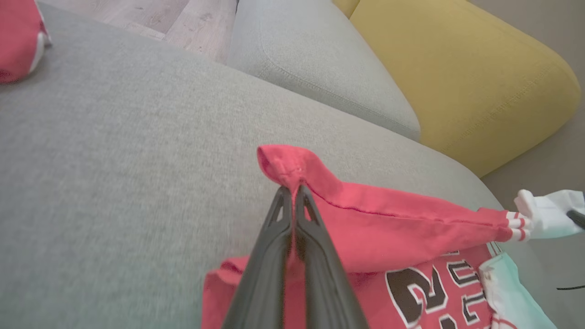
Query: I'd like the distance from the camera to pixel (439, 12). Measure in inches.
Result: It's 30.5 in away.
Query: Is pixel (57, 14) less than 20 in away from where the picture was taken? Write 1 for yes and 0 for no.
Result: 1
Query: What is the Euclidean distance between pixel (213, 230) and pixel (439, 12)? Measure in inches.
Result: That's roughly 41.9 in.
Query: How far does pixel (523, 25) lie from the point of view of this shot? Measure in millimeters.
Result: I'd estimate 780 mm.
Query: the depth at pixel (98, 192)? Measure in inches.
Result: 5.1 in or so.
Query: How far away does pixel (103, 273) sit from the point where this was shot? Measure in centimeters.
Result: About 10.9 cm from the camera.
